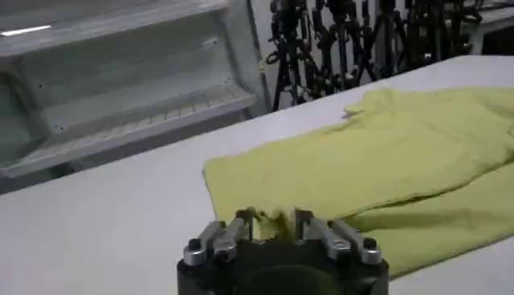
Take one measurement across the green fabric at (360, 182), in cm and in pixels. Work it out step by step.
True size ≈ 35.1 cm
Opposite edges: (207, 184), (508, 181)
Size in the image = √((508 - 207)² + (184 - 181)²) = 301 px
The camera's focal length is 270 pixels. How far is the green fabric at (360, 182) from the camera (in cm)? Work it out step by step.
Depth = focal length · true size / size in the image = 270 · 35.1 / 301 = 31.5 cm
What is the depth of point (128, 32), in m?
1.147
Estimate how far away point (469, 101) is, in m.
0.431
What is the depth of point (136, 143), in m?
1.223
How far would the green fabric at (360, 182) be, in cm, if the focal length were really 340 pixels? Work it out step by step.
Depth = focal length · true size / size in the image = 340 · 35.1 / 301 = 39.6 cm
